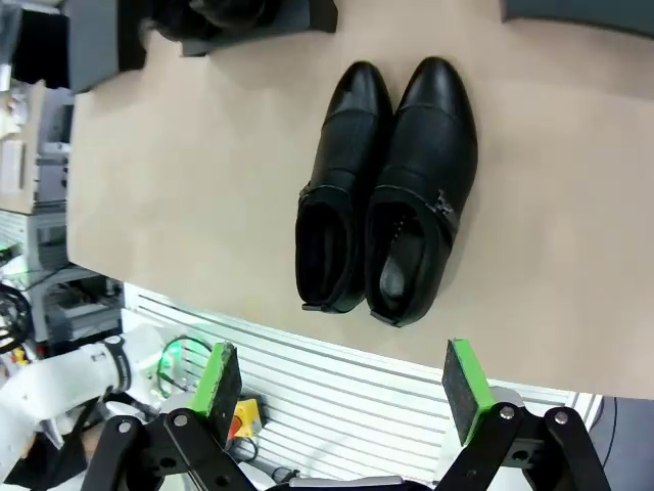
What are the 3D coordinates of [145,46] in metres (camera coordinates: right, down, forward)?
(-0.348, -0.394, 0.567)

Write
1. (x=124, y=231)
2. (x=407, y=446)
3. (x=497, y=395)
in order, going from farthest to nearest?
1. (x=124, y=231)
2. (x=407, y=446)
3. (x=497, y=395)

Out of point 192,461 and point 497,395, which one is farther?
point 497,395

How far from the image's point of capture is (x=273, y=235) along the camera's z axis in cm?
47.9

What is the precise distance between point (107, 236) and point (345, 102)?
0.56 metres

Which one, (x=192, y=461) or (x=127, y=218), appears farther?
(x=127, y=218)

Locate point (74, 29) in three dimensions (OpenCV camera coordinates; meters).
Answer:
(-0.557, -0.491, 0.561)

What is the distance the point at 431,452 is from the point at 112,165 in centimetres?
79.9

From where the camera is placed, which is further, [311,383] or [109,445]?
[311,383]

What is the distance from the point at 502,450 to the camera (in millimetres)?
78

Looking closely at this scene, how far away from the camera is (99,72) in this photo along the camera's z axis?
54.3 centimetres

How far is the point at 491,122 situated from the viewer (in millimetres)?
344

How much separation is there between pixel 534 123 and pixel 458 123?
8.8 centimetres

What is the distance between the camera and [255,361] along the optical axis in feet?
2.28

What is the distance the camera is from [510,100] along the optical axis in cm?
33.1

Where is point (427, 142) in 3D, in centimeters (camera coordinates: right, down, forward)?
(9.1, -10.1, 31.9)

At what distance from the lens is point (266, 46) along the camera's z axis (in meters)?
0.46

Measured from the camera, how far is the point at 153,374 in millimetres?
764

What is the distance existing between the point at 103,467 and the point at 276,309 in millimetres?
419

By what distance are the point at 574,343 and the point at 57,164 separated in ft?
7.13

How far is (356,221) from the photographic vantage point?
1.070 ft

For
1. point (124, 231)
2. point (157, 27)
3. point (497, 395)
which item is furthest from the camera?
point (124, 231)

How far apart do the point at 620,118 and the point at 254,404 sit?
0.74 m
